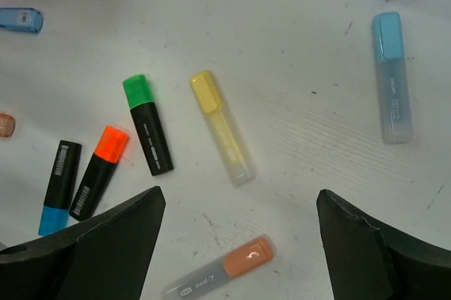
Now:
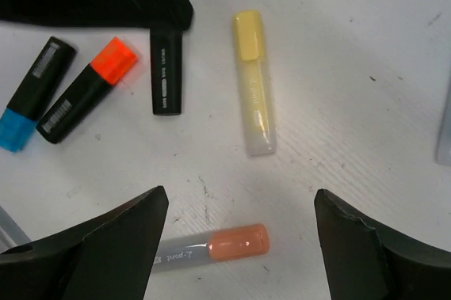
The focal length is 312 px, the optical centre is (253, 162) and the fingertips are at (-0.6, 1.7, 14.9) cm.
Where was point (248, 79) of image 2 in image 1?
[215, 126]
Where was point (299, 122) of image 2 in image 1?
[267, 146]
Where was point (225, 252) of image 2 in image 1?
[240, 267]
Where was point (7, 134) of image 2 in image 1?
[49, 226]
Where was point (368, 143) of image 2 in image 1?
[327, 146]
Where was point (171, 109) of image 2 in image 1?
[165, 168]
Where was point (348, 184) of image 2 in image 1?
[321, 184]
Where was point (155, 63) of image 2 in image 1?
[142, 136]
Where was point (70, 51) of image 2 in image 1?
[77, 147]
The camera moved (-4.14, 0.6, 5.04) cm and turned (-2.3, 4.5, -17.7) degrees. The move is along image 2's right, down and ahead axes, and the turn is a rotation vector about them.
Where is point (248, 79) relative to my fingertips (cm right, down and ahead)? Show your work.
Match in image 1: (215, 126)
Lens distortion: small
With the camera's turn undone = (215, 126) rotated by (2.3, -4.5, 17.7) degrees = (205, 99)
Shift in x = 205 - 248 = -43 px
Pixels from centre = 205 - 253 = -48 px
Depth = (focal length × move right - pixels from centre × move ahead) / shift = (312 × (-4.14) - (-48) × 5.04) / (-43) = (-1291.68 - (-241.92)) / (-43) = -1049.76 / (-43) = 24.4 cm
Right of the camera = (x - centre x) × depth / focal length = (248 - 253) × 24.4 / 312 = -0.4 cm
Down from the camera = (y - centre y) × depth / focal length = (79 - 162) × 24.4 / 312 = -6.5 cm
From the fingertips = (right, down, depth) - fingertips = (-0.4, -6.5, 24.4) - (-0.6, 1.7, 14.9) = (0.2, -8.2, 9.5) cm
Is that point where the fingertips would close? no
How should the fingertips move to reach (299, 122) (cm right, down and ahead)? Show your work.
Match in image 1: (267, 146)
Lens distortion: small
With the camera's turn undone = (267, 146) rotated by (2.3, -4.5, 17.7) degrees = (249, 135)
Shift in x = 249 - 299 = -50 px
Pixels from centre = 249 - 253 = -4 px
Depth = (focal length × move right - pixels from centre × move ahead) / shift = (312 × (-4.14) - (-4) × 5.04) / (-50) = (-1291.68 - (-20.16)) / (-50) = -1271.52 / (-50) = 25.4 cm
Right of the camera = (x - centre x) × depth / focal length = (299 - 253) × 25.4 / 312 = 3.7 cm
Down from the camera = (y - centre y) × depth / focal length = (122 - 162) × 25.4 / 312 = -3.3 cm
From the fingertips = (right, down, depth) - fingertips = (3.7, -3.3, 25.4) - (-0.6, 1.7, 14.9) = (4.3, -5.0, 10.5) cm
Is that point where the fingertips would close? no
